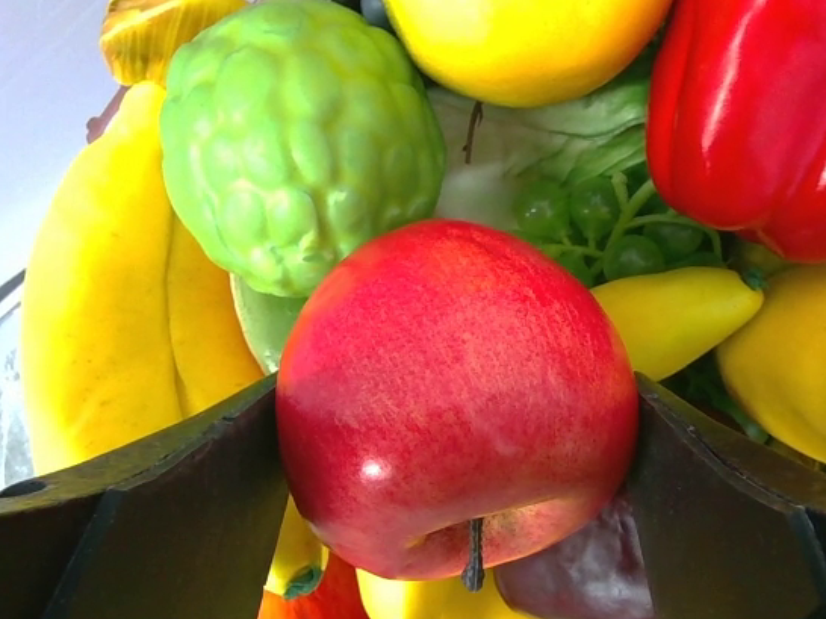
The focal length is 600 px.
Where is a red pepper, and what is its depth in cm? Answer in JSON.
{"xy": [799, 124], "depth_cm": 11.7}
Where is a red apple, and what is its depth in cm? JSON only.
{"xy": [457, 389], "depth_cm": 10.4}
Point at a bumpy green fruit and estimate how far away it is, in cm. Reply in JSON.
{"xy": [303, 136], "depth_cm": 12.9}
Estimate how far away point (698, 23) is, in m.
0.122
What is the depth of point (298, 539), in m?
0.145
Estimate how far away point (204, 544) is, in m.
0.097
